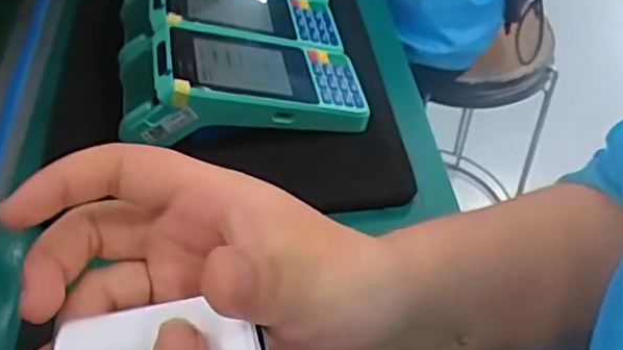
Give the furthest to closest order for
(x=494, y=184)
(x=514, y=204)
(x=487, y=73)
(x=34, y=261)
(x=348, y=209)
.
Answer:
(x=494, y=184) > (x=487, y=73) > (x=348, y=209) > (x=514, y=204) > (x=34, y=261)

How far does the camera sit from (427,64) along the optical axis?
95.6 centimetres

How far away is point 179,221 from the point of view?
22.2 cm

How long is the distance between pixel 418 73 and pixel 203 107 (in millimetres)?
607

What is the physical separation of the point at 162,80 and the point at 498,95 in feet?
2.53

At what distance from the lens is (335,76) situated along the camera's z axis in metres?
0.48

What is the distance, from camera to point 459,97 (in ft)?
3.50

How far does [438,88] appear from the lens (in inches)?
40.72

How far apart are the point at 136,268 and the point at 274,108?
0.23 meters

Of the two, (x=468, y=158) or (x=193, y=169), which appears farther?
(x=468, y=158)

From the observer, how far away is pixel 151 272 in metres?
0.23

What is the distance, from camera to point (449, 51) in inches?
36.83

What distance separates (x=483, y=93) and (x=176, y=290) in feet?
3.01

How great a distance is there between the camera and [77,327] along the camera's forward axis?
19.2cm

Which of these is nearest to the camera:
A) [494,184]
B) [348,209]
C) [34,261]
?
[34,261]

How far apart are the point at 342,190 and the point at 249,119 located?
8.0cm

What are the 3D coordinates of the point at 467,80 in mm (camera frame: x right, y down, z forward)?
(242, -147, 1035)

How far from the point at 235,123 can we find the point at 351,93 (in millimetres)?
87

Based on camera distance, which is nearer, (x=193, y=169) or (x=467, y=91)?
(x=193, y=169)

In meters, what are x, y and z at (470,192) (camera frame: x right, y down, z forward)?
(0.404, 0.044, 1.698)

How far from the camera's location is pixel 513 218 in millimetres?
308

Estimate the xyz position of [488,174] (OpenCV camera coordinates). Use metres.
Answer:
(0.410, -0.001, 1.551)

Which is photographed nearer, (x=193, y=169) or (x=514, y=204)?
(x=193, y=169)
